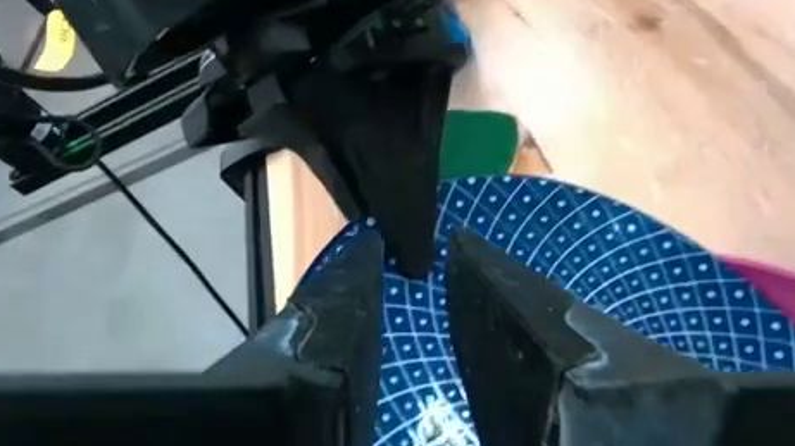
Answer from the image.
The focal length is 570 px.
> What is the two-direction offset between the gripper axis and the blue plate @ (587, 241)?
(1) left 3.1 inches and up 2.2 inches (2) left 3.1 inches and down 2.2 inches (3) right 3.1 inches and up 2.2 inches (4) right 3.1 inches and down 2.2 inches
4
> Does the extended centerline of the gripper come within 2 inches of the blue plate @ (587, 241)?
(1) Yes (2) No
2
